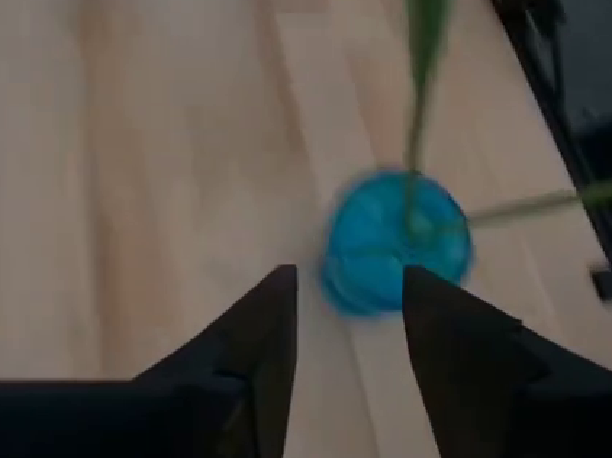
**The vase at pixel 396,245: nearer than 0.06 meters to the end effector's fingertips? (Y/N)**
N

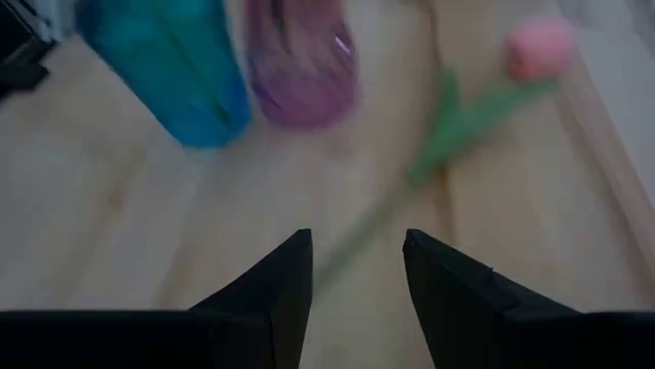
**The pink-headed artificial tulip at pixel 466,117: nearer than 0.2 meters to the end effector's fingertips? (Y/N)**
Y

